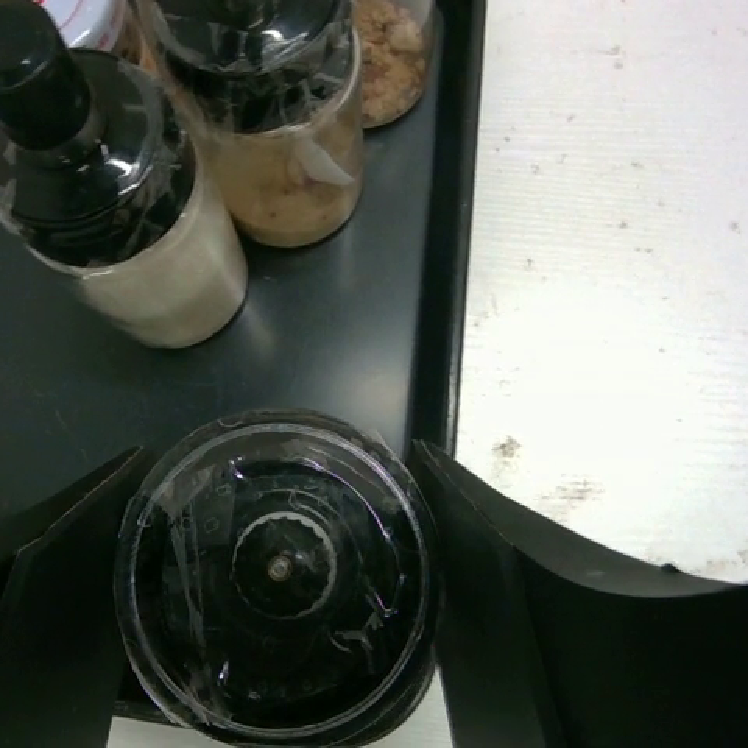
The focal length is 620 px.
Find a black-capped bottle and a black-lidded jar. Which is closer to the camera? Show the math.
Black-capped bottle: at (78, 155), depth ≈ 15.4 cm
Black-lidded jar: at (279, 591), depth ≈ 10.7 cm
Comparison: 10.7 < 15.4
Closer: black-lidded jar
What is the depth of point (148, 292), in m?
0.200
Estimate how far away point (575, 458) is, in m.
0.243
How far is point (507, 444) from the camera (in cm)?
24.6
